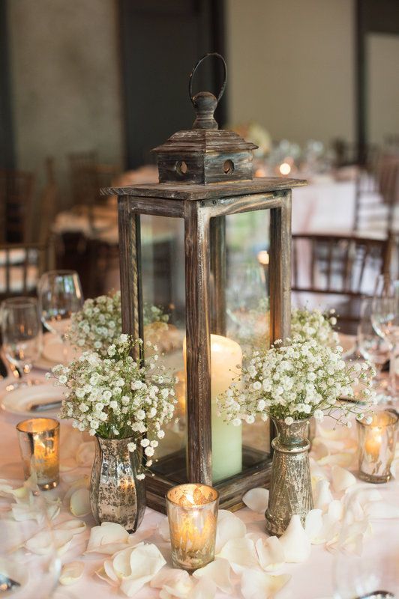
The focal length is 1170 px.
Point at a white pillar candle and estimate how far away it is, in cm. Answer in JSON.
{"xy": [219, 427], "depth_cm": 128.1}
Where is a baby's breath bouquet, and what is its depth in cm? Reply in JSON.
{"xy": [297, 384], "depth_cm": 116.5}
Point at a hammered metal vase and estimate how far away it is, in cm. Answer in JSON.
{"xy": [289, 477], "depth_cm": 120.7}
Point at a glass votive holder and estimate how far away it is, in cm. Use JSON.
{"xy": [192, 525], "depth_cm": 112.5}
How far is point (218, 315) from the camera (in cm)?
140.2
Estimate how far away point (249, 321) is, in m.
1.366
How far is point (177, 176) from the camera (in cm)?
126.1
